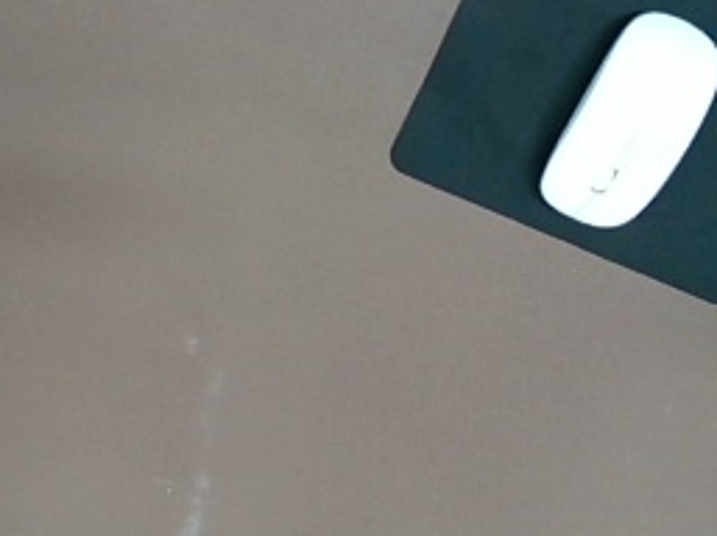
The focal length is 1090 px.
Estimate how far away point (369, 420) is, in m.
0.610
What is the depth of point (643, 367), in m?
0.600
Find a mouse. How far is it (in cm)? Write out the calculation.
Pixel: (629, 115)
Opposite edges: (578, 223), (690, 23)
Span in the image = sqrt((690 - 578)^2 + (223 - 23)^2) = 229 px
Physical span: about 11.3 cm
Distance = focal length * physical span / span in the image = 1090 * 11.3 / 229 = 53.8 cm
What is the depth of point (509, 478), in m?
0.621
